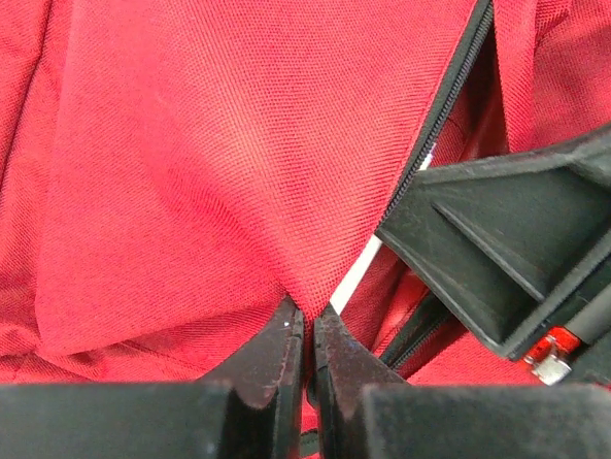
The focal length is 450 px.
Query: Which is closer to the manipulator's fingertips, the black zipper near x=479, y=25 or the red bag fabric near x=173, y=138? Reply in plain English.
Result: Of the black zipper near x=479, y=25 and the red bag fabric, the one with less distance to the fingertips is the red bag fabric.
